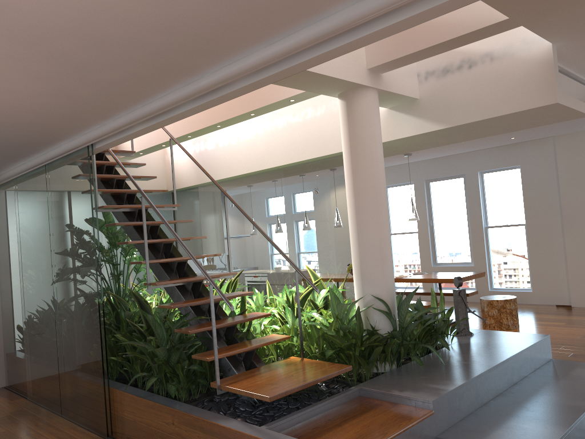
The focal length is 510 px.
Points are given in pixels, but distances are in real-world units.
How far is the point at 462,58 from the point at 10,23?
343 cm

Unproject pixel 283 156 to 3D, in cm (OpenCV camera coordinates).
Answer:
(-11, -71, 576)

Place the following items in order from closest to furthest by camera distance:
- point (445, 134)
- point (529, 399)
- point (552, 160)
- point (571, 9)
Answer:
point (571, 9)
point (529, 399)
point (445, 134)
point (552, 160)

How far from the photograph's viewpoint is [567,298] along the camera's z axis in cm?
808

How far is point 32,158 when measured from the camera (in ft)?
15.0

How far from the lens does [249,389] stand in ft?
10.2

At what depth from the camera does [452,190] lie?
949cm

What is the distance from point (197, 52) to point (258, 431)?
2.05m

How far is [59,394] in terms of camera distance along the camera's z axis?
15.0 ft

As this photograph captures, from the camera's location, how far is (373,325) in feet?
13.0

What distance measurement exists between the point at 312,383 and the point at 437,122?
250cm

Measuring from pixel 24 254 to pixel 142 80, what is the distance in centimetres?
324

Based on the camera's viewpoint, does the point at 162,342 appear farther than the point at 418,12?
Yes

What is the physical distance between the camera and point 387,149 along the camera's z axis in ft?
17.2

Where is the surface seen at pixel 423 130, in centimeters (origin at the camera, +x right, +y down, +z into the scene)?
(116, -79, 449)

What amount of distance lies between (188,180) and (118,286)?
2.05m

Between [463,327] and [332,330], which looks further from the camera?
[463,327]

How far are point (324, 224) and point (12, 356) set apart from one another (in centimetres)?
374

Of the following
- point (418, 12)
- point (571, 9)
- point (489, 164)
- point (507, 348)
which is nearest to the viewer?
point (418, 12)

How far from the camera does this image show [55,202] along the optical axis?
4478 mm

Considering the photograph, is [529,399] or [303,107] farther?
[303,107]

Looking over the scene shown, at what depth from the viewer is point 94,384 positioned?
13.2ft

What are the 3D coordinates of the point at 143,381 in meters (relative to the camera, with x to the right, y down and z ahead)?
(-1.25, 1.36, 4.24)
